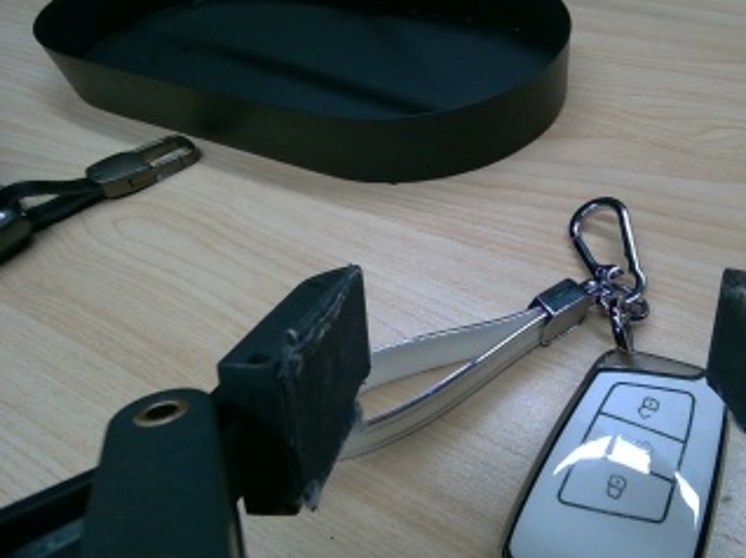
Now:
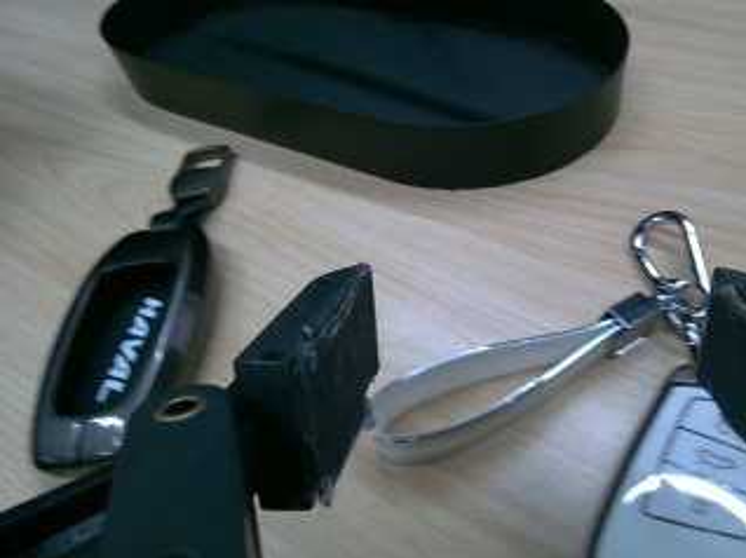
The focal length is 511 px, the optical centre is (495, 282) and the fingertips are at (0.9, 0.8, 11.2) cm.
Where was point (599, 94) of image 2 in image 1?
[540, 81]
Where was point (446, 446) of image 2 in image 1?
[374, 440]
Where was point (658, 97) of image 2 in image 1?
[604, 84]
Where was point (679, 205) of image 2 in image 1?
[619, 191]
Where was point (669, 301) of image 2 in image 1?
[602, 287]
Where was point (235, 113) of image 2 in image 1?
[179, 113]
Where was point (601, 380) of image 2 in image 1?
[531, 369]
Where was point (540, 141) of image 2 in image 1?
[484, 131]
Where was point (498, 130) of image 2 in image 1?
[442, 121]
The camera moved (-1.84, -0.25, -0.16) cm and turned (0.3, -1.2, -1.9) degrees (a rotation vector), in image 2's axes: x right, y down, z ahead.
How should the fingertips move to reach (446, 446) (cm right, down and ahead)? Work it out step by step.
In image 1: (374, 440)
Lens distortion: small
With the camera's turn undone = (374, 440) rotated by (-0.3, 1.2, 1.9) degrees = (380, 438)
Parallax in x = 380 - 446 = -66 px
Pixels from centre = 380 - 495 = -115 px
Depth = (focal length · move right - pixels from centre · move ahead) / parallax = (511 · (-1.84) - (-115) · (-0.16)) / (-66) = (-940.24 - 18.4) / (-66) = -958.64 / (-66) = 14.5 cm
Right of the camera = (x - centre x) · depth / focal length = (446 - 495) · 14.5 / 511 = -1.4 cm
Down from the camera = (y - centre y) · depth / focal length = (446 - 282) · 14.5 / 511 = 4.7 cm
Offset = (right, down, depth) - fingertips = (-1.4, 4.7, 14.5) - (0.9, 0.8, 11.2) = (-2.3, 3.9, 3.3) cm
Between the fingers? no
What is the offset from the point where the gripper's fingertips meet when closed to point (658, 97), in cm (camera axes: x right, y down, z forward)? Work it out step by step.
In image 1: (604, 84)
Lens distortion: small
With the camera's turn undone = (604, 84) rotated by (-0.3, 1.2, 1.9) degrees = (622, 90)
Parallax in x = 622 - 658 = -36 px
Pixels from centre = 622 - 495 = 127 px
Depth = (focal length · move right - pixels from centre · move ahead) / parallax = (511 · (-1.84) - 127 · (-0.16)) / (-36) = (-940.24 - (-20.32)) / (-36) = -919.92 / (-36) = 25.6 cm
Right of the camera = (x - centre x) · depth / focal length = (658 - 495) · 25.6 / 511 = 8.2 cm
Down from the camera = (y - centre y) · depth / focal length = (97 - 282) · 25.6 / 511 = -9.3 cm
Offset = (right, down, depth) - fingertips = (8.2, -9.3, 25.6) - (0.9, 0.8, 11.2) = (7.3, -10.1, 14.4) cm
Between the fingers? no
